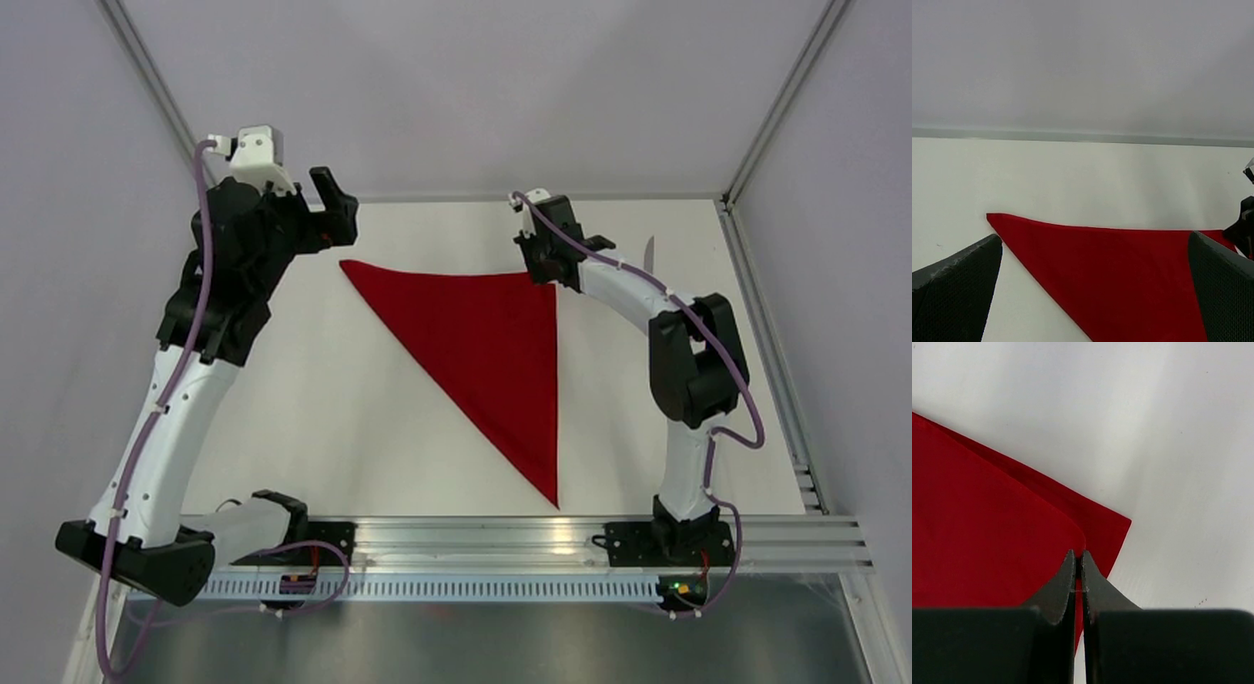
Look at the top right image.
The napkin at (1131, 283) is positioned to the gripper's right.
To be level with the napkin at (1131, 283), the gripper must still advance 157 mm.
